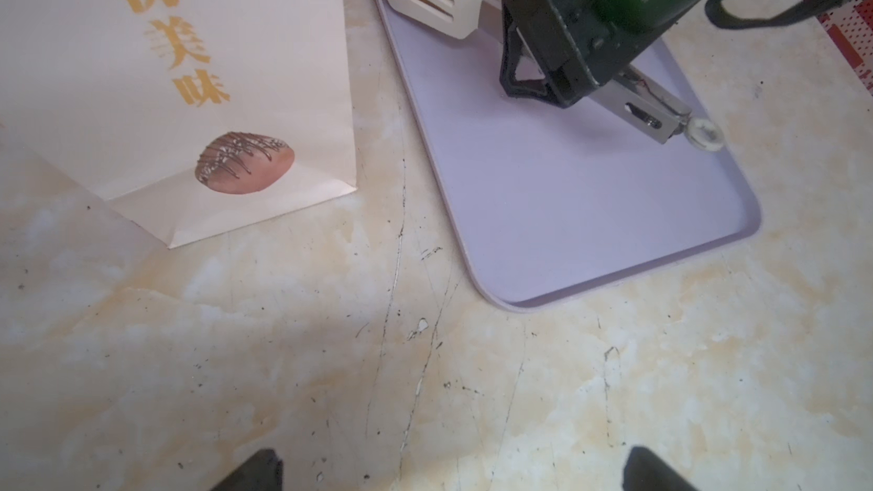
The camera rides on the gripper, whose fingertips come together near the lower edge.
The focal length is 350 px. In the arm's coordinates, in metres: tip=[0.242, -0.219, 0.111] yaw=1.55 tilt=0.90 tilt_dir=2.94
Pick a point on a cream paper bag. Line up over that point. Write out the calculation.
Cream paper bag: at (159, 67)
Where the gripper would land: (405, 454)
Gap right in the image ~ -0.099 m
Gap up in the image ~ 0.113 m
Image right, in the arm's axes = (cos(yaw), sin(yaw)) = (cos(1.55), sin(1.55)) = (0.021, 1.000)
Image up, in the arm's axes = (-sin(yaw), cos(yaw)) = (-1.000, 0.021)
Move = gap right * image right + gap up * image up = -0.099 * (0.021, 1.000) + 0.113 * (-1.000, 0.021) = (-0.115, -0.097) m
Target = tip + move = (0.242, -0.219) + (-0.115, -0.097) = (0.127, -0.316) m
Distance to move = sqrt((-0.115)**2 + (-0.097)**2) = 0.150 m
Lined up before moving (within 0.02 m)? 0.150 >= 0.02, so no
